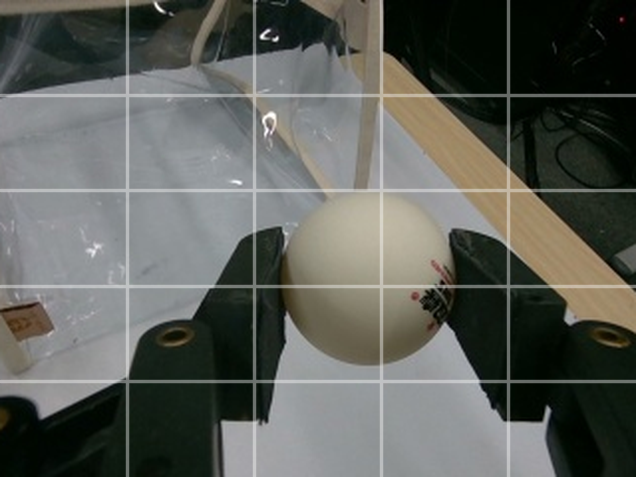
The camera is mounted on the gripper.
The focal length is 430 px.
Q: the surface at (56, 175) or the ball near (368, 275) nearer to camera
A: The ball near (368, 275).
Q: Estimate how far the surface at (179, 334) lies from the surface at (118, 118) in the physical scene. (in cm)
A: 38.3 centimetres.
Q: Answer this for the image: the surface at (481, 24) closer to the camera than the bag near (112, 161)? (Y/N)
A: N.
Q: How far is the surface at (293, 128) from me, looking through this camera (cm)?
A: 41.8 centimetres.
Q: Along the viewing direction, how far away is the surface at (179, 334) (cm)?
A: 7.0 centimetres.
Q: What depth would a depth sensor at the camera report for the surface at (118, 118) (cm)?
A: 39.6 centimetres.
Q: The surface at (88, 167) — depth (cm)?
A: 35.8 centimetres.
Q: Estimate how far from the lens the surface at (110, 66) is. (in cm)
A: 40.4 centimetres.
